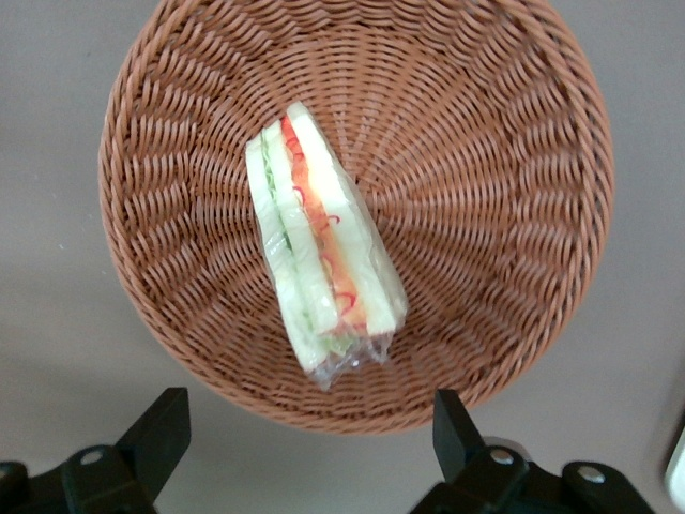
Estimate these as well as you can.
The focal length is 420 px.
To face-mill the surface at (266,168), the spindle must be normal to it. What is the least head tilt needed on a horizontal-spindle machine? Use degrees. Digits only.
48
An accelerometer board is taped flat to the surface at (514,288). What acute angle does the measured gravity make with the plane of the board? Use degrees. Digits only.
30
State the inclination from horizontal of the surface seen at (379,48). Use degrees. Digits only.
6
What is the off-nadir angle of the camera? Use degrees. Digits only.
15
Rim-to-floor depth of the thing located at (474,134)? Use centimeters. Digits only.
5
